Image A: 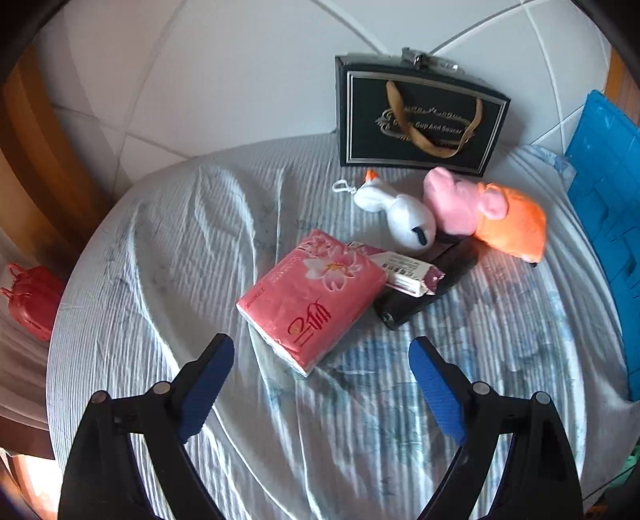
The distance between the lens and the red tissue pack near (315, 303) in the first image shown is 199 mm.
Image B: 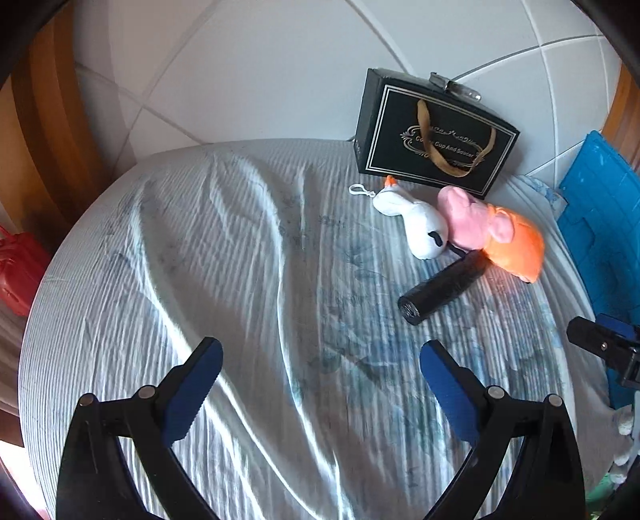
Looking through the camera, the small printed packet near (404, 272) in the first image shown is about 223 mm away.
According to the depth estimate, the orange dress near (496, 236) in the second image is 261 mm from the camera.
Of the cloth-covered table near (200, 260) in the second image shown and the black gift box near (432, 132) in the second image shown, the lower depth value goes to the cloth-covered table.
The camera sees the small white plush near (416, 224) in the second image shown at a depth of 278 mm.
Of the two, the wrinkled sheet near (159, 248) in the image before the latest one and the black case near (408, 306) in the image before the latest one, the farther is the wrinkled sheet.
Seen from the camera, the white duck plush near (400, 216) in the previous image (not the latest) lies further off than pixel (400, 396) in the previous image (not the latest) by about 50 mm.
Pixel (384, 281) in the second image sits 277 mm from the camera.
